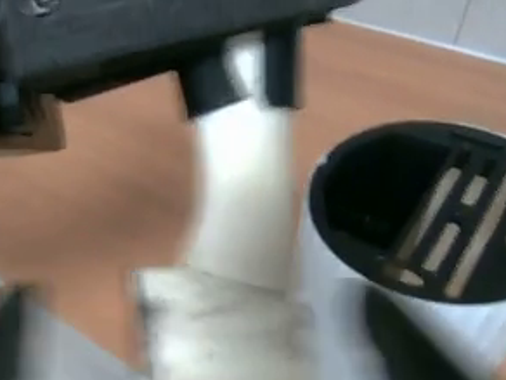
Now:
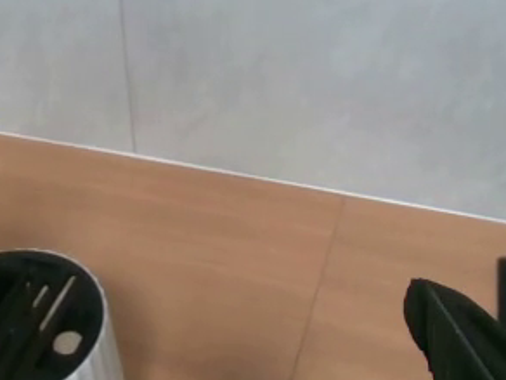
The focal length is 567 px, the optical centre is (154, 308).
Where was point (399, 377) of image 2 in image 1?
out of view
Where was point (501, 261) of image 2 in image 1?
out of view
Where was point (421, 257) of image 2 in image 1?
out of view
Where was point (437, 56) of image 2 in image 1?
out of view
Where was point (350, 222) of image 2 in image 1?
out of view
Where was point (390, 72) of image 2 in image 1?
out of view
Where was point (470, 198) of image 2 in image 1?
out of view
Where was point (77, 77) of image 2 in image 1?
out of view
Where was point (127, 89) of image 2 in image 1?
out of view
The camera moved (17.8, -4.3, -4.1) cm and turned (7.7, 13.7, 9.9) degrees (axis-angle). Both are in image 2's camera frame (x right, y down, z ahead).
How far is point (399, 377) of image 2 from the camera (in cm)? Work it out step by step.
Match in image 1: out of view, so can't triangulate
Depth ≈ 60.3 cm
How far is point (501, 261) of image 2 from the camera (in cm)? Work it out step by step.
Match in image 1: out of view, so can't triangulate
Depth ≈ 68.9 cm
